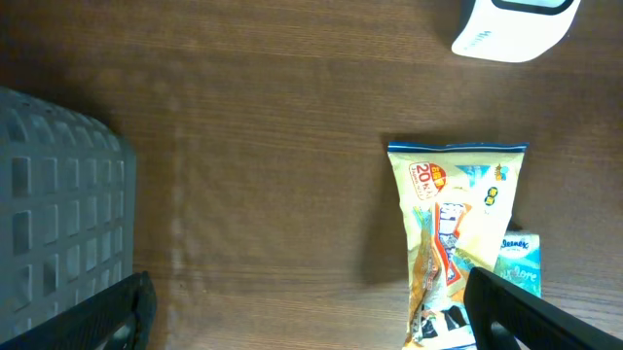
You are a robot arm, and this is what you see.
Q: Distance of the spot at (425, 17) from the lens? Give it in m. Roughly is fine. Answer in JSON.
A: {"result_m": 0.35}
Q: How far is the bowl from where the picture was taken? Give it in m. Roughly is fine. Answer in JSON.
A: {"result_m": null}
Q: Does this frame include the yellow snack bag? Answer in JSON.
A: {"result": true}
